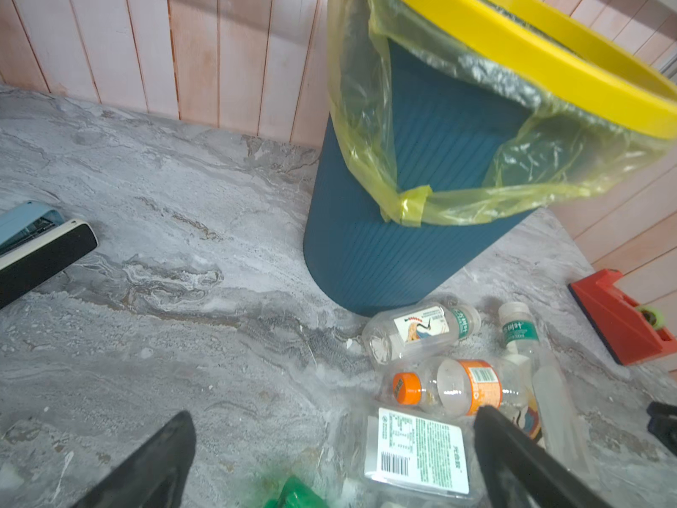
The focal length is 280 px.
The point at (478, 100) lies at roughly 6 in from the camera.
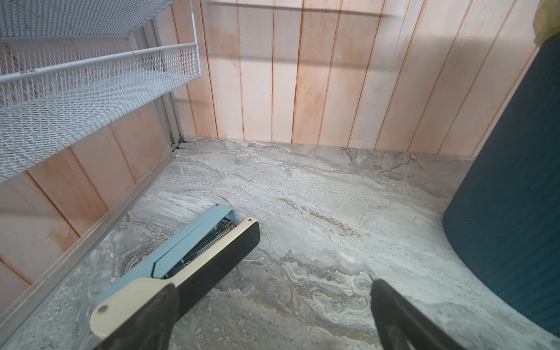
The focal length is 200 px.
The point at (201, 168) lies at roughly 14 in from the camera.
